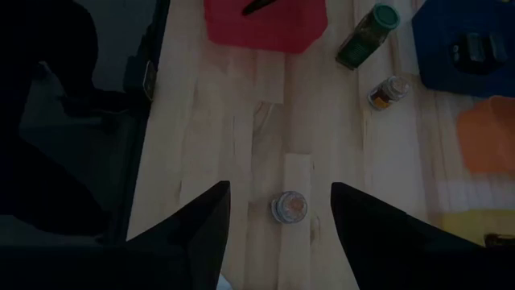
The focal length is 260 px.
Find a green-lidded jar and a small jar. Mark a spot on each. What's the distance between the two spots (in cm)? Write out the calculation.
Green-lidded jar: pixel (380, 21), depth ≈ 36.3 cm
Small jar: pixel (392, 89), depth ≈ 40.5 cm
Offset across the image ≈ 9.5 cm
Depth offset = 40.5 − 36.3 = 4.2 cm
Distance = √(offset across the image² + depth offset²) = √(9.5² + 4.2²) = 10.4 cm
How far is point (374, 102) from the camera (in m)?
0.443
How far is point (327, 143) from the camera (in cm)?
41.6
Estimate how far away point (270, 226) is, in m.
0.362
